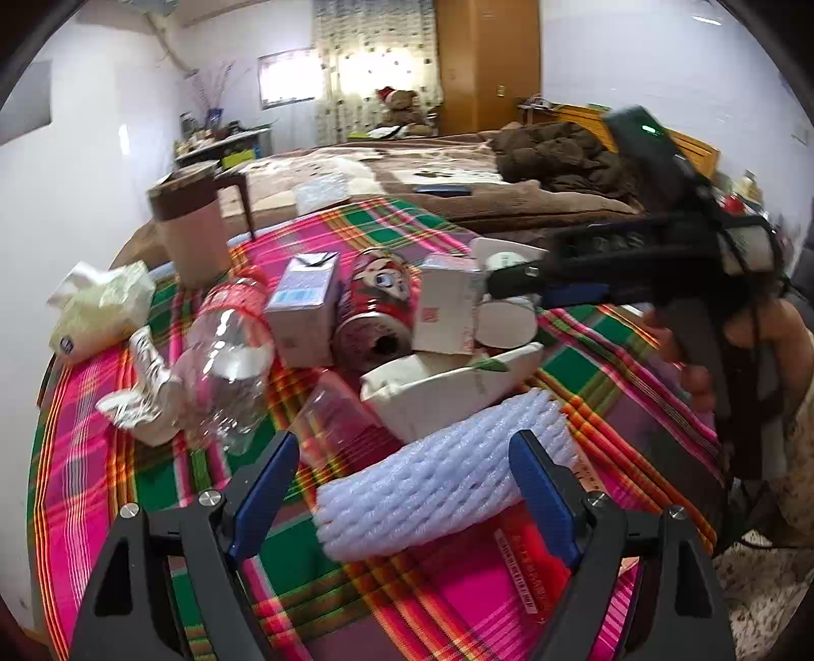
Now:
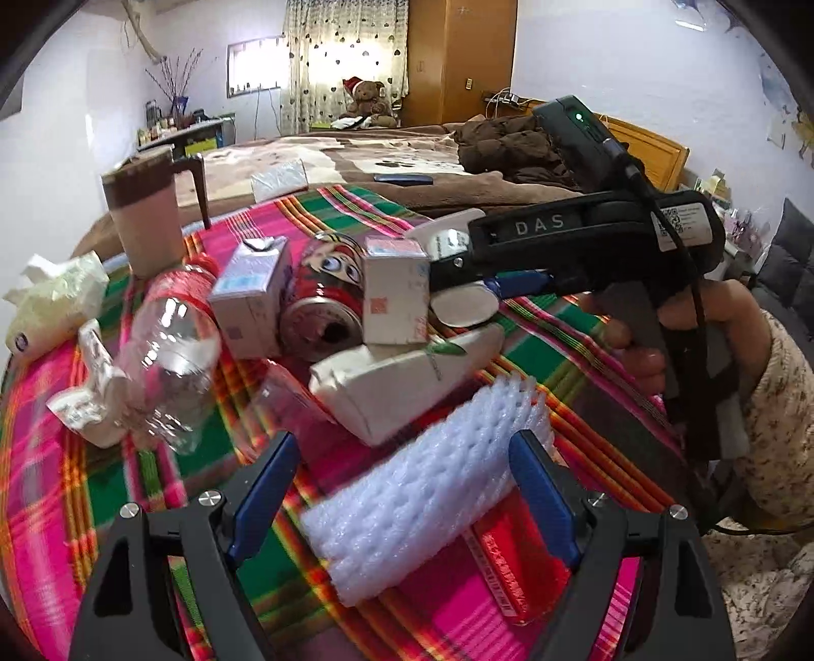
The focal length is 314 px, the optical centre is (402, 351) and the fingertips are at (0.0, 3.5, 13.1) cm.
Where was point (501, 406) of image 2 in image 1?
[521, 413]
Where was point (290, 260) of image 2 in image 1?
[341, 275]
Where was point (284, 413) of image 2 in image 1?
[332, 418]
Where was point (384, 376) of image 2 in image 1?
[432, 387]
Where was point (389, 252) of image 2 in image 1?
[442, 264]
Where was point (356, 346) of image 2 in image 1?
[405, 356]
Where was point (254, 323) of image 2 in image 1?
[309, 334]
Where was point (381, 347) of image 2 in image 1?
[430, 355]
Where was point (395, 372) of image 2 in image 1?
[443, 384]
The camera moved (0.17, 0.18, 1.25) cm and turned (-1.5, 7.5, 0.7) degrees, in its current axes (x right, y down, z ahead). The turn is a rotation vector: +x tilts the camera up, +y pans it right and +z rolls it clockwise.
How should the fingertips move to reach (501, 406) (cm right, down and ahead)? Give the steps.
Match in image 1: (521, 413)
Lens distortion: too large to triangulate
Depth ≈ 13.2 cm
Right of the camera ≈ 4.3 cm
Down from the camera ≈ 2.4 cm
Offset = (right, down, depth) − fingertips = (4.3, 2.4, 13.2) − (0.0, 3.5, 13.1) = (4.3, -1.1, 0.1) cm
Between the fingers? maybe
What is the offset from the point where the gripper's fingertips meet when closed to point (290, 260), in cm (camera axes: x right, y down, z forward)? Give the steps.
Match in image 1: (341, 275)
Lens distortion: small
Corrected for the turn = (341, 275) rotated by (1.5, -7.5, -0.7) degrees = (295, 264)
Disparity in x = 295 − 290 = 5 px, too small to triangulate
Depth ≈ 19.8 cm
Right of the camera ≈ -7.7 cm
Down from the camera ≈ -6.2 cm
Offset = (right, down, depth) − fingertips = (-7.7, -6.2, 19.8) − (0.0, 3.5, 13.1) = (-7.7, -9.7, 6.7) cm
Between the fingers? no
